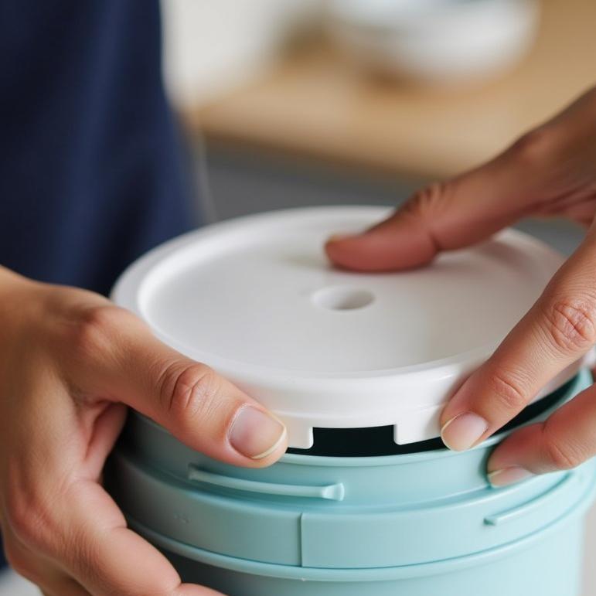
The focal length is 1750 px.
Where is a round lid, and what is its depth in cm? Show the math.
Pixel: (334, 318)
Endpoints: (112, 295), (578, 365)
Size in pixels = sqrt((578 - 112)^2 + (365 - 295)^2) = 471 px
True size ≈ 15.5 cm
Distance from the camera = focal length * true size / size in pixels = 1750 * 15.5 / 471 = 57.6 cm
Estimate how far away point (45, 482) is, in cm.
54.9
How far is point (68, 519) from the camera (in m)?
0.546
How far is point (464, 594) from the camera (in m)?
0.545
